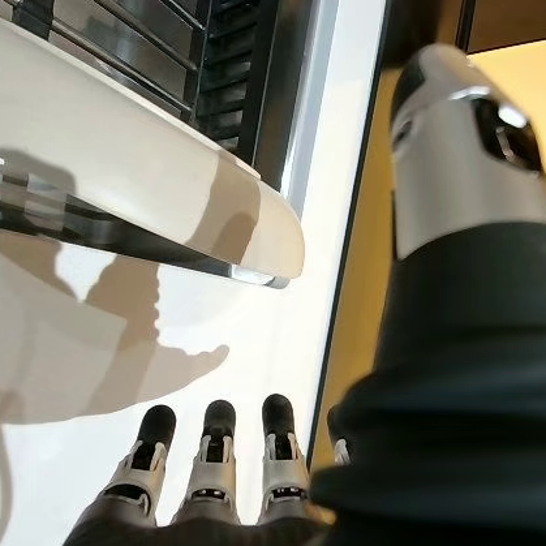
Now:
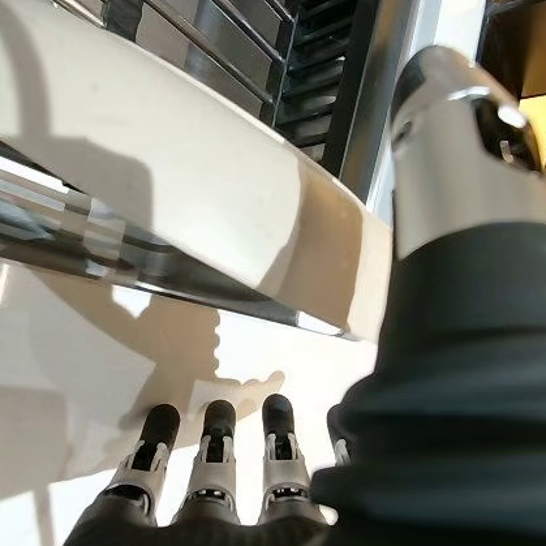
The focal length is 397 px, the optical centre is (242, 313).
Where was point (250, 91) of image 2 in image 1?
[173, 59]
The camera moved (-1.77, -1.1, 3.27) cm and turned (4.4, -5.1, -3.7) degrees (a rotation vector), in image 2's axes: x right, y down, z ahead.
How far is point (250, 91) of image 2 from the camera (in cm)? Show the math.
Match in image 1: (173, 59)
Lens distortion: small
Corrected for the turn = (173, 59) rotated by (-4.4, 5.1, 3.7) degrees = (226, 100)
Disparity in x = 226 - 250 = -24 px
Pixels from centre = 226 - 242 = -16 px
Depth = (focal length × move right - pixels from centre × move ahead) / disparity = (397 × (-1.77) - (-16) × 3.27) / (-24) = (-702.69 - (-52.32)) / (-24) = -650.37 / (-24) = 27.1 cm
